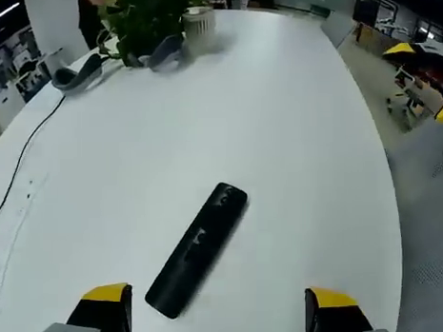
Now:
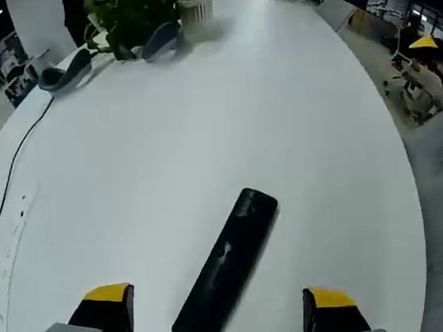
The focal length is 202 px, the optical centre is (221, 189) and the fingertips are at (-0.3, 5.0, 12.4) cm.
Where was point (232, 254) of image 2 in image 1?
[204, 237]
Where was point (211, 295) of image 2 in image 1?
[181, 270]
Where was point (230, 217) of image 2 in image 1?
[204, 205]
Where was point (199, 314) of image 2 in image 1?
[170, 286]
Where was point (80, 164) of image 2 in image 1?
[85, 157]
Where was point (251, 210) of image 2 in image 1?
[224, 201]
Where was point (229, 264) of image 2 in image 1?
[200, 245]
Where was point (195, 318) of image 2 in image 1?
[166, 290]
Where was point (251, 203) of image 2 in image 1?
[224, 195]
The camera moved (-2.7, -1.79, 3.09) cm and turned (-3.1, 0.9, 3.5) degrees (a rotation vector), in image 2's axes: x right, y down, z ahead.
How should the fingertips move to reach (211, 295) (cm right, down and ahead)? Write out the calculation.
Same point in image 1: (181, 270)
Lens distortion: too large to triangulate
Depth by eye ≈ 14.7 cm
Right of the camera ≈ -0.8 cm
Down from the camera ≈ 8.5 cm
From the fingertips = (right, down, depth) - fingertips = (-0.8, 8.5, 14.7) - (-0.3, 5.0, 12.4) = (-0.5, 3.5, 2.3) cm
Would the fingertips close on that exact spot? no
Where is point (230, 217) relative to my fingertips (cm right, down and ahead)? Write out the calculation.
Same point in image 1: (204, 205)
Lens distortion: small
Without the rotation = (204, 205) rotated by (3.1, -0.9, -3.5) degrees = (202, 195)
Shift in x = 202 - 230 = -28 px
Pixels from centre = 202 - 221 = -19 px
Depth = (focal length × move right - pixels from centre × move ahead) / shift = (202 × (-2.7) - (-19) × 3.09) / (-28) = (-545.4 - (-58.71)) / (-28) = -486.69 / (-28) = 17.4 cm
Right of the camera = (x - centre x) × depth / focal length = (230 - 221) × 17.4 / 202 = 0.8 cm
Down from the camera = (y - centre y) × depth / focal length = (217 - 189) × 17.4 / 202 = 2.4 cm
From the fingertips = (right, down, depth) - fingertips = (0.8, 2.4, 17.4) - (-0.3, 5.0, 12.4) = (1.1, -2.6, 5.0) cm
Would the fingertips close on that exact spot? no
